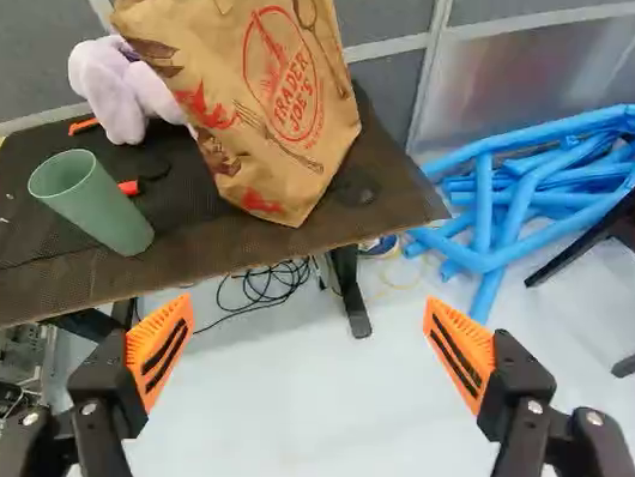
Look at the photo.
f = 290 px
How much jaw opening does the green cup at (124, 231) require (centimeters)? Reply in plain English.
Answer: The real width of the green cup at (124, 231) is roughly 8.2 cm.
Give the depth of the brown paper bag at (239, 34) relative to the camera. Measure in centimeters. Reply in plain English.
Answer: The estimated depth of the brown paper bag at (239, 34) from the camera is 35.4 cm.
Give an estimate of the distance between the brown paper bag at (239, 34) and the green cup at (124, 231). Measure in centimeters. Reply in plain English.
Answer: The 3D distance between the brown paper bag at (239, 34) and the green cup at (124, 231) comes to 33.3 cm.
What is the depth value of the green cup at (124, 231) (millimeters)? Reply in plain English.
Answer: In this image, the depth of the green cup at (124, 231) is roughly 452 mm.
